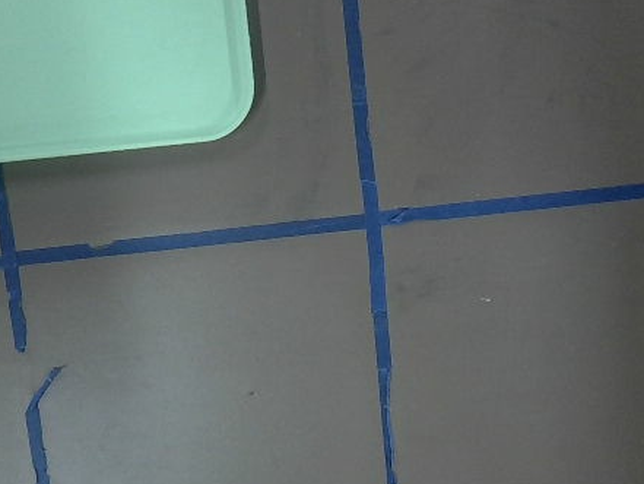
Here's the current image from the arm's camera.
depth reading for the surface at column 218, row 280 (centimetres): 45.2
the surface at column 199, row 427 camera depth (centimetres): 45.9
the surface at column 621, row 474 depth value (centimetres): 47.4
depth reading for the surface at column 523, row 130 (centimetres): 45.5
the surface at column 583, row 173 depth value (centimetres): 45.8
the surface at column 317, row 16 depth (centimetres): 44.4
depth of the surface at column 203, row 301 (centimetres): 45.3
